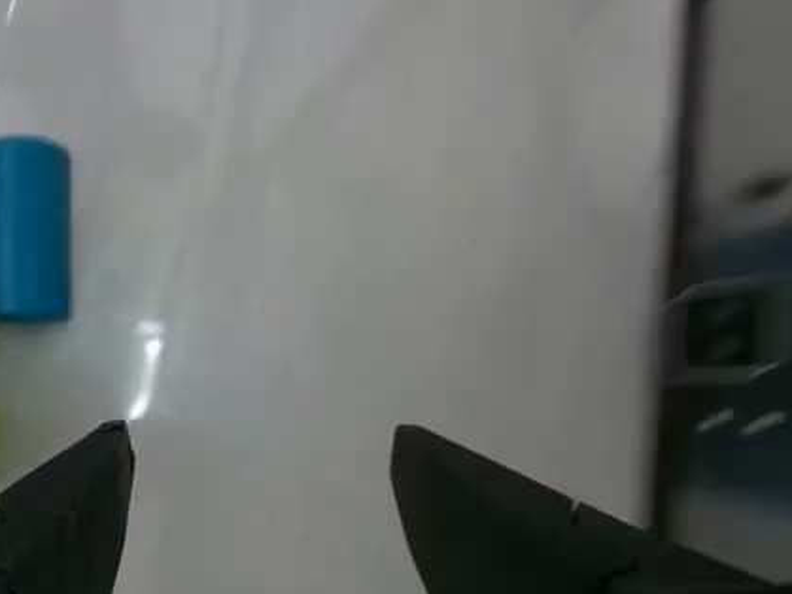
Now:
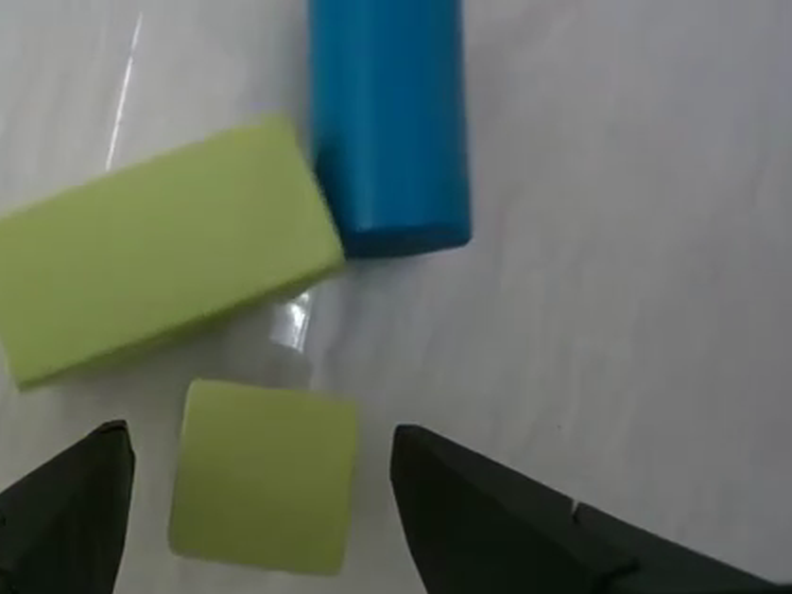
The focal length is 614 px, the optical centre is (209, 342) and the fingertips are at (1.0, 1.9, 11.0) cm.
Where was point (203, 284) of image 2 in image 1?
out of view
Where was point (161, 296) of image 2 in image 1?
out of view
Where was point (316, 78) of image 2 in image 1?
out of view
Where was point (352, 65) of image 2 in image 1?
[2, 222]
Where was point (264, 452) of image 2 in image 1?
out of view
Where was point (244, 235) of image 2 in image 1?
out of view
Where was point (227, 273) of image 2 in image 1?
out of view
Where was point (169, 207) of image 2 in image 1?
out of view
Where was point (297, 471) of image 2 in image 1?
out of view
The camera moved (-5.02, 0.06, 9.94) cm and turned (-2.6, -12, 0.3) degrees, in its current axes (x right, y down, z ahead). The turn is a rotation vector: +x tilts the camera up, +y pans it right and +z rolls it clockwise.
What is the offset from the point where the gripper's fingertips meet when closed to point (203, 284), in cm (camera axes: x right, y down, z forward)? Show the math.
Same point in image 1: out of view, so can't triangulate
Depth ≈ 10.2 cm
Right of the camera = (x - centre x) × depth / focal length = (203 - 209) × 10.2 / 614 = -0.1 cm
Down from the camera = (y - centre y) × depth / focal length = (284 - 342) × 10.2 / 614 = -1.0 cm
From the fingertips = (right, down, depth) - fingertips = (-0.1, -1.0, 10.2) - (1.0, 1.9, 11.0) = (-1.1, -2.9, -0.8) cm
Would closing now pinch that exact spot? no
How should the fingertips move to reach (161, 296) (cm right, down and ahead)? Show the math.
Same point in image 1: out of view, so can't triangulate
Depth ≈ 10.2 cm
Right of the camera = (x - centre x) × depth / focal length = (161 - 209) × 10.2 / 614 = -0.8 cm
Down from the camera = (y - centre y) × depth / focal length = (296 - 342) × 10.2 / 614 = -0.8 cm
From the fingertips = (right, down, depth) - fingertips = (-0.8, -0.8, 10.2) - (1.0, 1.9, 11.0) = (-1.8, -2.7, -0.8) cm
Would closing now pinch that exact spot? no
